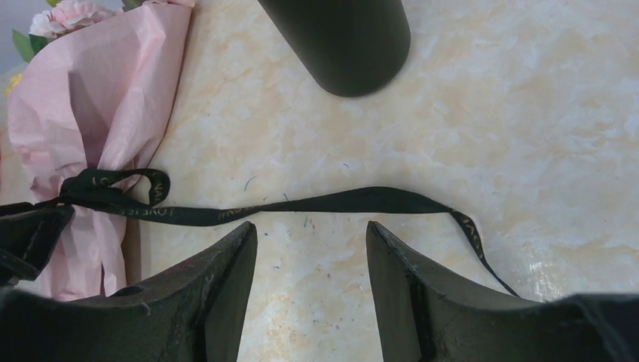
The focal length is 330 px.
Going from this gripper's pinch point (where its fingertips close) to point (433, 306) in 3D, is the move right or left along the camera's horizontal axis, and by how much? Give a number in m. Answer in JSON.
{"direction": "right", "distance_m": 0.027}

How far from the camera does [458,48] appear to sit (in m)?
0.286

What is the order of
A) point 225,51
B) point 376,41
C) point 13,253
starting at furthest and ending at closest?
point 225,51
point 13,253
point 376,41

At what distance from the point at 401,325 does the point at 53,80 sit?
434mm

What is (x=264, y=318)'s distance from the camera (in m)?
0.305

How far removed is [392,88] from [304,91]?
9.2cm

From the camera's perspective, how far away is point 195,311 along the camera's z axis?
74mm

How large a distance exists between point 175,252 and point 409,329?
1.112 feet

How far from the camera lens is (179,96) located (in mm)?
414

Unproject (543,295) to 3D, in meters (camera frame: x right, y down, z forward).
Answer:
(0.157, 0.079, 0.226)

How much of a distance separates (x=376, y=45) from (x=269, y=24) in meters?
0.182

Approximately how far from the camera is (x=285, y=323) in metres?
0.296

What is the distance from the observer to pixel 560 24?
25.8 cm

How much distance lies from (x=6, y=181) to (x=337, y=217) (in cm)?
59.0

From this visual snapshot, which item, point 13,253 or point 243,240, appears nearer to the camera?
point 243,240

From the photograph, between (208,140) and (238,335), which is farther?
(208,140)

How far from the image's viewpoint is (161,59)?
389 mm

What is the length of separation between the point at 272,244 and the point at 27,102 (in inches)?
12.49

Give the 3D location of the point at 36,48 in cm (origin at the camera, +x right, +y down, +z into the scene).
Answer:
(-33.8, -16.0, 38.4)

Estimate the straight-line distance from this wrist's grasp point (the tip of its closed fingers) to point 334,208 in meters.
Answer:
0.153

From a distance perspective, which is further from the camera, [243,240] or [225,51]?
[225,51]

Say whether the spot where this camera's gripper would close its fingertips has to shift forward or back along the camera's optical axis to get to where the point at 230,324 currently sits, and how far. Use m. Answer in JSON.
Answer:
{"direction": "back", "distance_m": 0.045}

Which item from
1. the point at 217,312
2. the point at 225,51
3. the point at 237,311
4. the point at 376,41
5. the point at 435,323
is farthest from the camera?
the point at 225,51

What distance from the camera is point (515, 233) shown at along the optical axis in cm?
24.1

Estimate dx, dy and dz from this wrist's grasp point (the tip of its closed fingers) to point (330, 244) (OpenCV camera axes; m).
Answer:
(0.014, 0.035, 0.146)

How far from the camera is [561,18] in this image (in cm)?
25.9

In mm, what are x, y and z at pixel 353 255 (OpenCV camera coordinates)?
(29, 63, 285)
